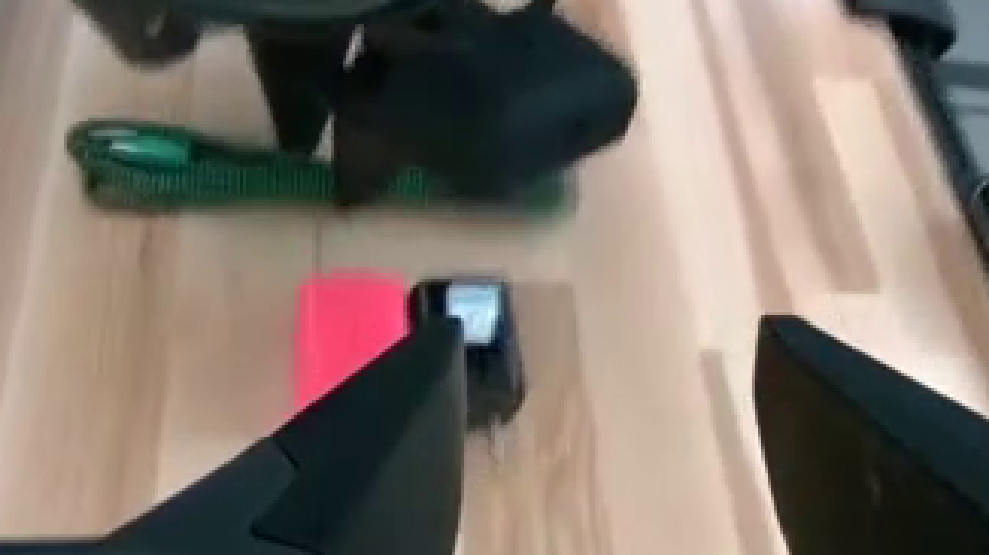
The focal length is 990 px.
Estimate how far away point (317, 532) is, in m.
0.062
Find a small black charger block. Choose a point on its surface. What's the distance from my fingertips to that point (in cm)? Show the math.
Where the fingertips would meet: pixel (622, 363), depth ≈ 11.0 cm
Small black charger block: pixel (502, 392), depth ≈ 28.9 cm
Forward = object depth − fingertip depth = 28.9 − 11.0 = 17.9 cm
Right of the fingertips ≈ -1.9 cm
Down from the fingertips ≈ 4.0 cm
Straight-line distance = √(forward² + right² + down²) = √(17.9² + (-1.9)² + 4.0²) = 18.4 cm
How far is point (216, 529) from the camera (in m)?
0.062
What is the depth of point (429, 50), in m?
0.267
